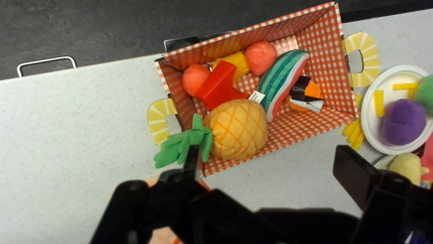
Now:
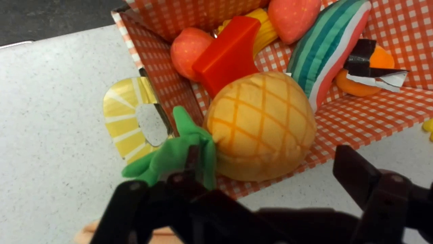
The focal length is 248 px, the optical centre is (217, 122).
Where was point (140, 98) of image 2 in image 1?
[167, 111]
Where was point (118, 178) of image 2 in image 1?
[138, 160]
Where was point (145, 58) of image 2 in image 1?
[170, 86]
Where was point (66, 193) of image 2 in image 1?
[102, 169]
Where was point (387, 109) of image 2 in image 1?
[312, 121]
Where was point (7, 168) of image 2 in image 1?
[62, 151]
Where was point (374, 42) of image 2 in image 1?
[309, 78]
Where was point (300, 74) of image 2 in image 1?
[262, 96]
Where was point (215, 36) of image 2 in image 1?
[211, 69]
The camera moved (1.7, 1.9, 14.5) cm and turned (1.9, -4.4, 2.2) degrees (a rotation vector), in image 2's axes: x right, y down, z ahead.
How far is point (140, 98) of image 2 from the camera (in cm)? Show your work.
Same point in image 1: (167, 111)
Lens distortion: small
Without the rotation = (167, 111) rotated by (-1.9, 4.4, -2.2) degrees = (186, 121)
Disparity in x = 186 - 140 = 46 px
Pixels from centre = 186 - 217 = -31 px
Depth = (focal length · move right - pixels from centre · move ahead) / disparity = (248 · 1.7 - (-31) · 14.5) / 46 = (421.6 - (-449.5)) / 46 = 871.1 / 46 = 18.9 cm
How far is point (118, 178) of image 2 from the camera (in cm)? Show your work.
Same point in image 1: (138, 160)
Lens distortion: small
Without the rotation = (138, 160) rotated by (-1.9, 4.4, -2.2) degrees = (160, 170)
Disparity in x = 160 - 118 = 42 px
Pixels from centre = 160 - 217 = -57 px
Depth = (focal length · move right - pixels from centre · move ahead) / disparity = (248 · 1.7 - (-57) · 14.5) / 42 = (421.6 - (-826.5)) / 42 = 1248.1 / 42 = 29.7 cm
